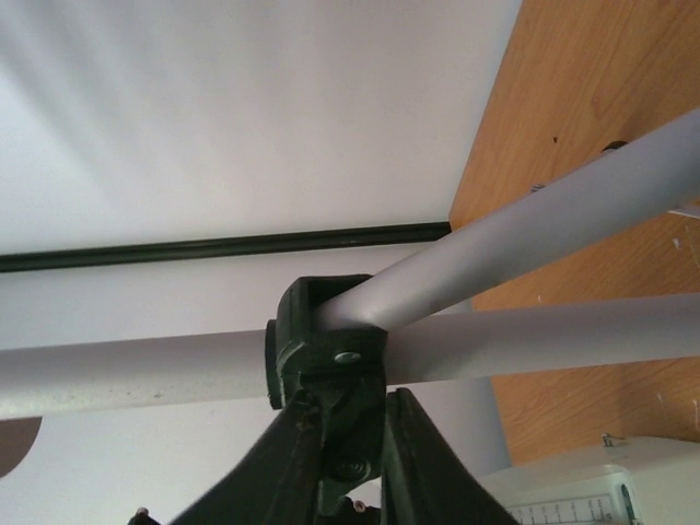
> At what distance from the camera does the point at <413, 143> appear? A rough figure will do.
around 67 cm
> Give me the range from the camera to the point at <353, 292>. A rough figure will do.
around 10 cm
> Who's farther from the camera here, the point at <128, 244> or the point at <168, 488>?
the point at <128, 244>
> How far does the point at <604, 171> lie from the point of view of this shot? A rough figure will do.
around 8 cm
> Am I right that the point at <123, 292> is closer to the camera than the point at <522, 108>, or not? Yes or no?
no
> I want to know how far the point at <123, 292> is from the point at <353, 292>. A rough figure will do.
around 84 cm
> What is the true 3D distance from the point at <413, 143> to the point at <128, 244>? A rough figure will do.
around 57 cm
